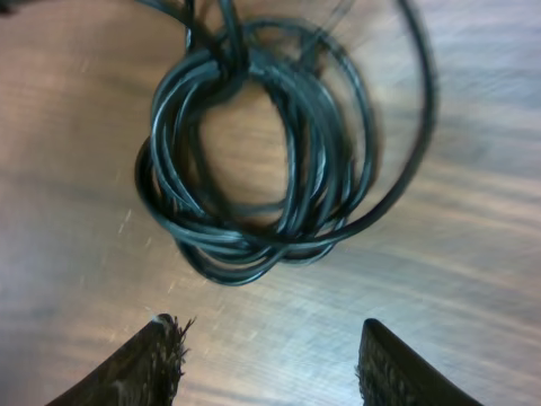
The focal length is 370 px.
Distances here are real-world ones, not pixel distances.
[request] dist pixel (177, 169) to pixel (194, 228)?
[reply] 3 centimeters.
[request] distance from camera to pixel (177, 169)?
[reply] 18 centimeters.
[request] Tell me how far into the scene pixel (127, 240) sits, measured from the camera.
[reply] 22 centimeters.
